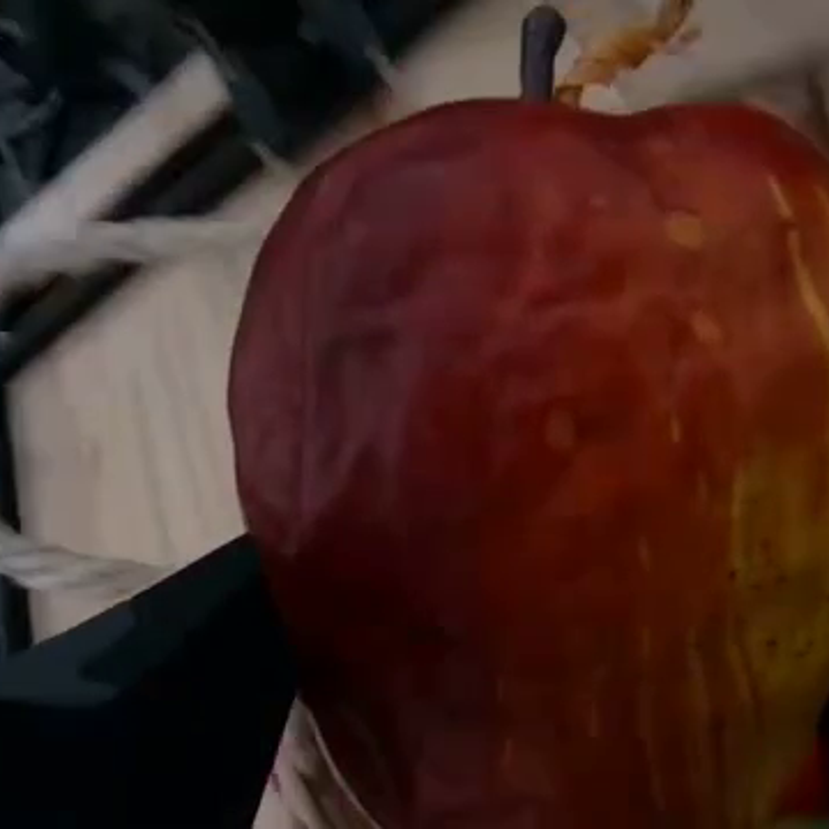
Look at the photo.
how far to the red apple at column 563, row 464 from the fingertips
48 millimetres.

